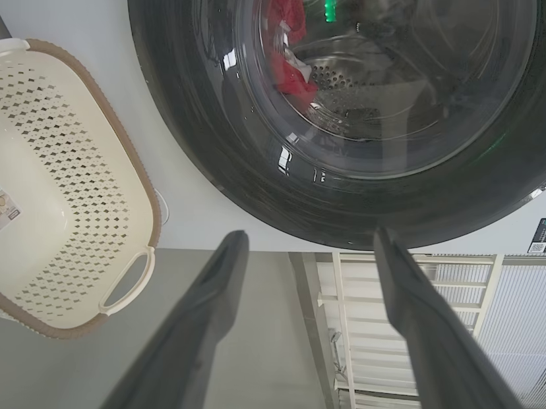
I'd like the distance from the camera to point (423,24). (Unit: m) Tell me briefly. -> The depth of point (423,24) is 0.327 m.
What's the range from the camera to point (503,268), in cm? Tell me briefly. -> The distance from the camera to point (503,268) is 157.3 cm.
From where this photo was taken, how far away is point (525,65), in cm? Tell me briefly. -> Along the camera's viewing axis, point (525,65) is 27.9 cm out.
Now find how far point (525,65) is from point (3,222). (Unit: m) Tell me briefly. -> distance from point (3,222) to point (525,65) is roughly 0.622 m
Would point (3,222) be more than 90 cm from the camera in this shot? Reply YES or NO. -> NO.
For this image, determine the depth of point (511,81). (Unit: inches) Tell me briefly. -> In camera coordinates, point (511,81) has a depth of 11.6 in.
